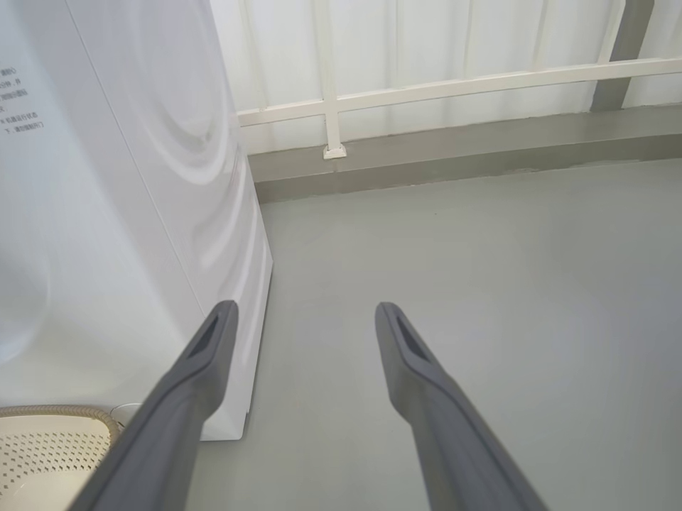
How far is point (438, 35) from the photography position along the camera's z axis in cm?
107.9

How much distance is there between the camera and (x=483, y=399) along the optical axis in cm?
52.9

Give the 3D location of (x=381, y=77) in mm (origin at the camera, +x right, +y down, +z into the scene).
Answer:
(120, -543, 1129)

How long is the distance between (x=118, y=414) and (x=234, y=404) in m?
0.153

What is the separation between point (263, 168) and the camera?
1.180 metres

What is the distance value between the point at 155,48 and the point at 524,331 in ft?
2.205

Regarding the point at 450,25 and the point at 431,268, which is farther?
the point at 450,25

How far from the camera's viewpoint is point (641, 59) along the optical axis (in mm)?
1182

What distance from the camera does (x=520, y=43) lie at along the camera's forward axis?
1104 mm

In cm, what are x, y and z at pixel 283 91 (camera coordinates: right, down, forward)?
(-18.2, -51.4, 111.8)

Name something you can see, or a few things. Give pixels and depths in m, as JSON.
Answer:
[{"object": "white railing", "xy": [480, 85], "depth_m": 1.139}]

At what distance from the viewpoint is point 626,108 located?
1301mm

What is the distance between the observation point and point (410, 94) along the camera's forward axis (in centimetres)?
113.2

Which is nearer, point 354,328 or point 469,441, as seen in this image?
point 469,441

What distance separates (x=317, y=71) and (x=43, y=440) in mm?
1115

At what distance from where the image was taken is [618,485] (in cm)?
42.2

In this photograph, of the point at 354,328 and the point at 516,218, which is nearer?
the point at 354,328

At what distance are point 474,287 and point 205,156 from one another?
0.562 metres
